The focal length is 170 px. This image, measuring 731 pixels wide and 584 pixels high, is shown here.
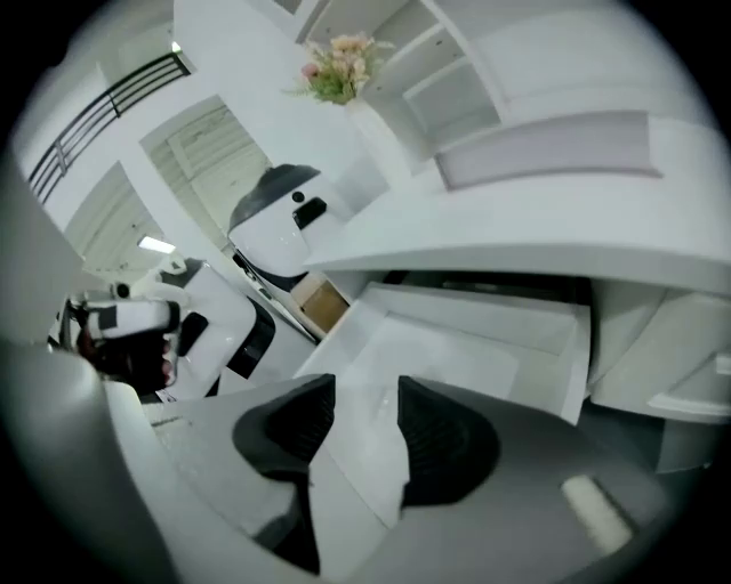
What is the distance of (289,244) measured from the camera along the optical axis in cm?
64.5

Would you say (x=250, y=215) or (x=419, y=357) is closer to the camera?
(x=419, y=357)

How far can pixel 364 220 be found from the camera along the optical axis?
0.266 meters

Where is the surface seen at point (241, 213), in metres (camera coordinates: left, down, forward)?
(0.510, -0.318, 0.576)

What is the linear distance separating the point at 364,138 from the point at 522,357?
47.5 cm

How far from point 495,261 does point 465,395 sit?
2.60 inches

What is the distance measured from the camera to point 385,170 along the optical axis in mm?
338

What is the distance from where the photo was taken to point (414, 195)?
0.696 feet

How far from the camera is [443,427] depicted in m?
0.058

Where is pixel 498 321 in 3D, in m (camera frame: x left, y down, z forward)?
(-0.164, 0.036, 0.182)

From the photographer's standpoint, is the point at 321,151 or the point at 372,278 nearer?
the point at 372,278

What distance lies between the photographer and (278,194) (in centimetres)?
58.9

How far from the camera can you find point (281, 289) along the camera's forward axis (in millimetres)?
724

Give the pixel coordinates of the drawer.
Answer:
(571, 366)

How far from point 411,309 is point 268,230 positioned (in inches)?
24.40

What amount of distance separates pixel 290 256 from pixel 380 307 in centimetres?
47.5

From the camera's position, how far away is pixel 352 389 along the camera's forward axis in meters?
0.301

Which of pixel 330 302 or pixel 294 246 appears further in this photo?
pixel 294 246
